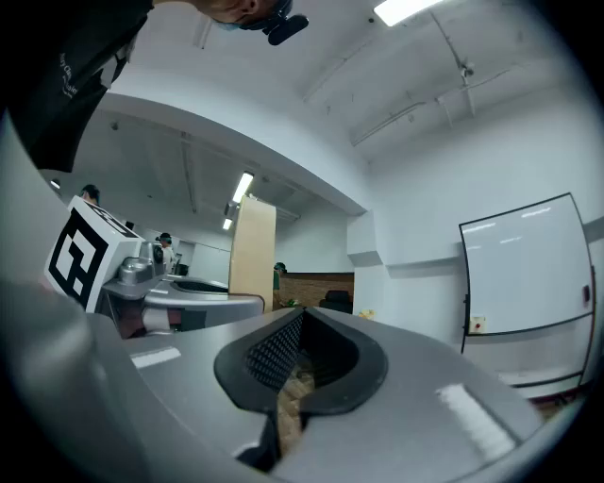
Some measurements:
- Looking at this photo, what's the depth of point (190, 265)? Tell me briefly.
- About 459 cm.
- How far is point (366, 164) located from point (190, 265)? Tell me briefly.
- Estimated: 637 cm.
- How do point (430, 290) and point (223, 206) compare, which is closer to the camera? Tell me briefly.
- It's point (430, 290).
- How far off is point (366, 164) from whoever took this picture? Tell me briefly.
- Its depth is about 204 cm.
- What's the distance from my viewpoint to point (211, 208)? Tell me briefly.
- 453 cm from the camera.
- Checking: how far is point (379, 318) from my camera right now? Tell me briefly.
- The camera is 132 cm from point (379, 318).
